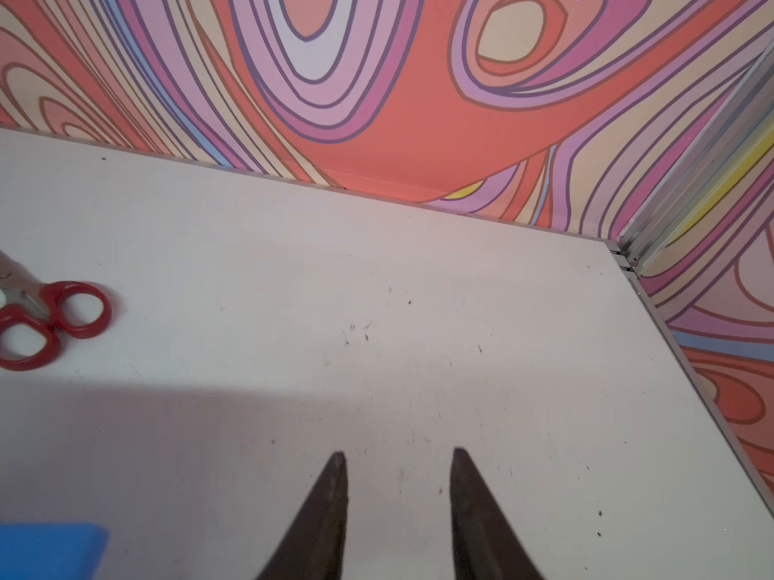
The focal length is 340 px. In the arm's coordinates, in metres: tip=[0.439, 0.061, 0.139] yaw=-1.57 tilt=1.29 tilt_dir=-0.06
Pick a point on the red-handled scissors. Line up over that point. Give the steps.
Red-handled scissors: at (34, 301)
Spot straight below the gripper: (349, 563)
Gap right in the image ≈ -0.240 m
Gap up in the image ≈ 0.127 m
Image right, in the arm's axes = (cos(yaw), sin(yaw)) = (cos(-1.57), sin(-1.57)) = (0.001, -1.000)
Image up, in the arm's axes = (-sin(yaw), cos(yaw)) = (1.000, 0.001)
Move = gap right × image right + gap up × image up = -0.240 × (0.001, -1.000) + 0.127 × (1.000, 0.001) = (0.127, 0.240) m
Goal = tip + move = (0.439, 0.061) + (0.127, 0.240) = (0.566, 0.301) m
Length of the move = √(0.127² + 0.240²) = 0.272 m
Lined up already (within 0.02 m)? 0.272 ≥ 0.02, so no
